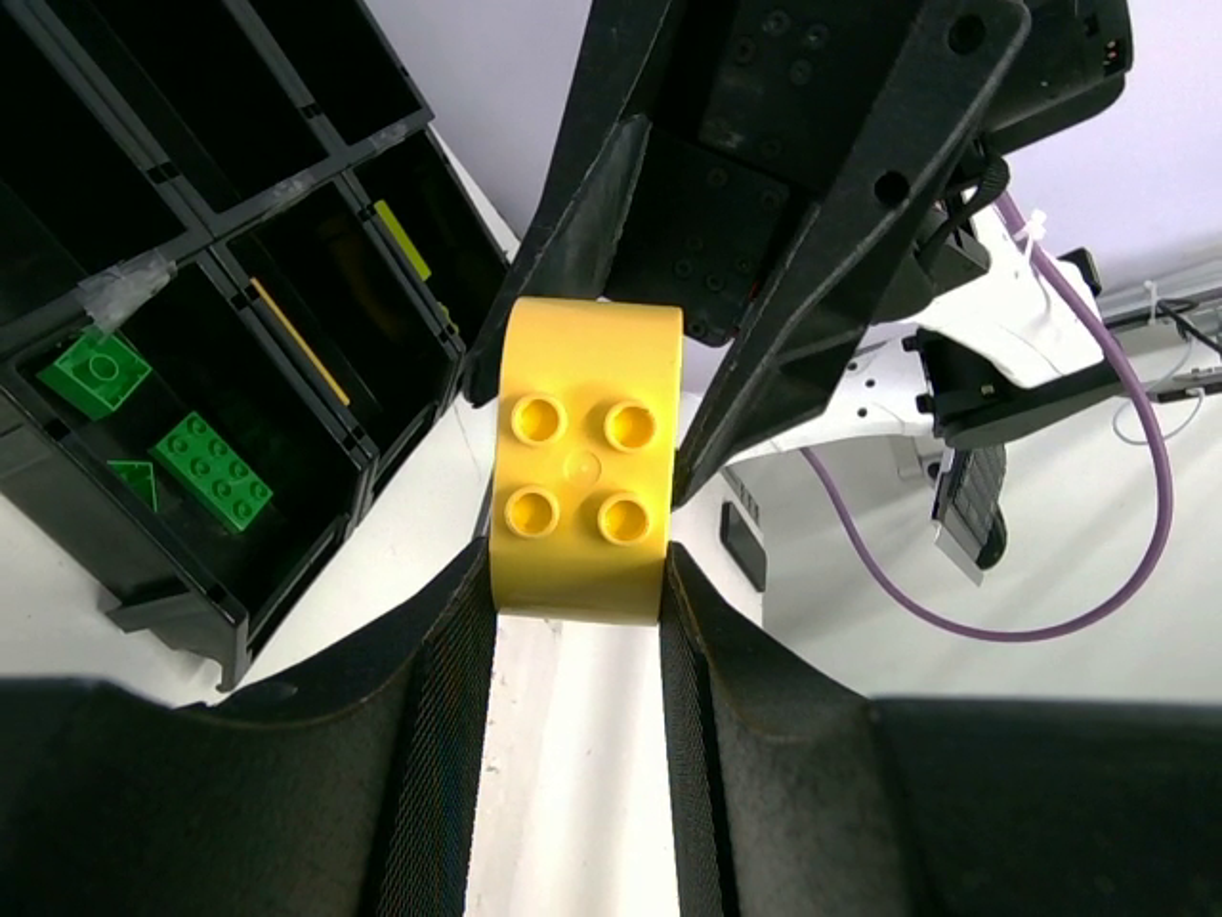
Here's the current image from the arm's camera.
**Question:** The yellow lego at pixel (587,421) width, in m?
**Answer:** 0.031 m

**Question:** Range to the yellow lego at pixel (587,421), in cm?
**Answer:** 13.0 cm

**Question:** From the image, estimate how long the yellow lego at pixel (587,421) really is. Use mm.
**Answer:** 57 mm

